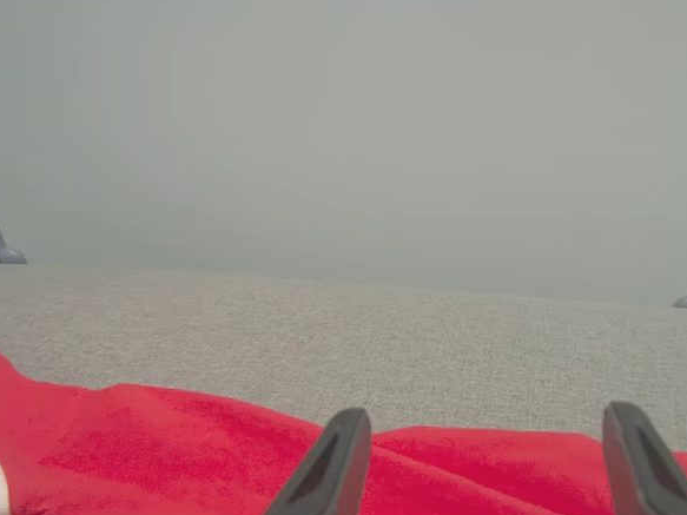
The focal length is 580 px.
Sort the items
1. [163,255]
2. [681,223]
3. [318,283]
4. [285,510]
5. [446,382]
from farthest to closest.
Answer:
[163,255] → [681,223] → [318,283] → [446,382] → [285,510]

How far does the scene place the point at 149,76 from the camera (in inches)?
29.73

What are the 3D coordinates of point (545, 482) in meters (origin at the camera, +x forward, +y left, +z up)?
(0.191, -0.070, -0.080)

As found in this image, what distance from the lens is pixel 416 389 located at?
0.952ft

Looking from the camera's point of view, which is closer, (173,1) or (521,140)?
(521,140)

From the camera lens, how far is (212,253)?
824 mm

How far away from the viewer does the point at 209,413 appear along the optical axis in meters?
0.250

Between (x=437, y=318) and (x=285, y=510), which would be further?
(x=437, y=318)

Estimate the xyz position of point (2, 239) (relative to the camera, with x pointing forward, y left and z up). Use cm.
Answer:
(93.8, 46.0, 1.5)

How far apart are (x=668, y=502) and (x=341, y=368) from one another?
251 mm

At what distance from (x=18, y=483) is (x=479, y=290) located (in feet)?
1.824

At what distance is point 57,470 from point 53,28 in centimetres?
66.3

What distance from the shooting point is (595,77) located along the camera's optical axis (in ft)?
1.891

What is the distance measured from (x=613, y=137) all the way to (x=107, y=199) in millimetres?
622

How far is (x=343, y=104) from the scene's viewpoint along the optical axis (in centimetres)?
68.3

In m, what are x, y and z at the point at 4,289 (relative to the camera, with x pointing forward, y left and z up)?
(0.476, 0.236, -0.027)

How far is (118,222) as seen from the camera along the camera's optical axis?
854 millimetres

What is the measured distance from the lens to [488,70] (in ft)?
2.012

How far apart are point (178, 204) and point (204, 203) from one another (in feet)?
0.117

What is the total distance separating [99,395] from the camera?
0.270 m

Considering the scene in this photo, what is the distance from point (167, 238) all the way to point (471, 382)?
62.2 cm

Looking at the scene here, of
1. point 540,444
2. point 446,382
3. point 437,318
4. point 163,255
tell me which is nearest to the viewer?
point 540,444

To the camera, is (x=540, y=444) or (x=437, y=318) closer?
(x=540, y=444)
